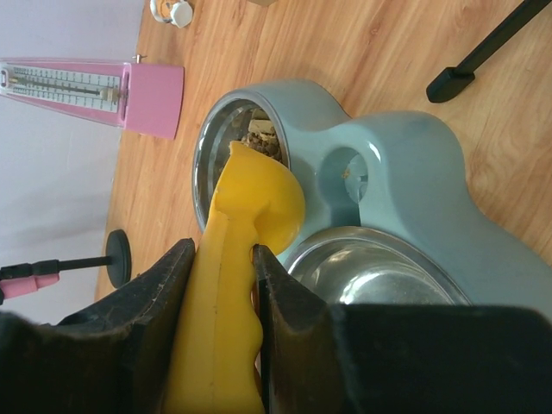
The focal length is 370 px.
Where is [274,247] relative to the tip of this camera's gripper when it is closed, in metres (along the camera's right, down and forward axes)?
(0.020, 0.003, 0.036)

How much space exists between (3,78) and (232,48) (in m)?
0.243

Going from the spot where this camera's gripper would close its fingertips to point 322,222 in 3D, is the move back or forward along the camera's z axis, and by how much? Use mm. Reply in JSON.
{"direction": "forward", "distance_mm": 66}

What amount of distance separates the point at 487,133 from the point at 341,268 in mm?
102

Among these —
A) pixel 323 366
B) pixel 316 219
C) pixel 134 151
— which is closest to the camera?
pixel 323 366

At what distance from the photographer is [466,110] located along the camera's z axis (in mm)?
203

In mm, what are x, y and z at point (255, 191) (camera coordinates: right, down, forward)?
(-10, -7, 176)

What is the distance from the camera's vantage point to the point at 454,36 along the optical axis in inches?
8.15

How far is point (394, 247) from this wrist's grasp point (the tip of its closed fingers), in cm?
8.0

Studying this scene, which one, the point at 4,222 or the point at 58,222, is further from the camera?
the point at 58,222

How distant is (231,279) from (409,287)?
0.411 ft

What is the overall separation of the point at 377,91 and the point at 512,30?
3.40 inches

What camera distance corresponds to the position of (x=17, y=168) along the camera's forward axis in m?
0.580

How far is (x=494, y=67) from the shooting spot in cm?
19.3

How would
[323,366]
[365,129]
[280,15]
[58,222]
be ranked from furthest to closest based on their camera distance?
[58,222] > [280,15] > [365,129] > [323,366]

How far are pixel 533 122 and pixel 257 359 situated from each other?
0.169 meters

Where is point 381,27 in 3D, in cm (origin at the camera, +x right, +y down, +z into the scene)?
(6.6, -11.4, 24.0)

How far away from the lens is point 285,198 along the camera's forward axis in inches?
7.31

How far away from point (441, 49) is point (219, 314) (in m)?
0.194

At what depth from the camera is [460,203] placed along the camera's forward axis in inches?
7.71

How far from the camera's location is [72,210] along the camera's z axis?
68.1 cm

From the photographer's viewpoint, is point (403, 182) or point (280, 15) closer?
point (403, 182)

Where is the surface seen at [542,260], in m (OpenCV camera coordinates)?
(0.120, 0.025, 0.180)

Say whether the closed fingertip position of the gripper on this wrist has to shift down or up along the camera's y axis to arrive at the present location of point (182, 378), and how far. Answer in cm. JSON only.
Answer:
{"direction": "down", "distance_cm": 2.3}

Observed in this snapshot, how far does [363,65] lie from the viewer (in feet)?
0.824

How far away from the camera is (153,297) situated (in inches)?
3.42

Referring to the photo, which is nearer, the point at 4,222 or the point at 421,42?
the point at 421,42
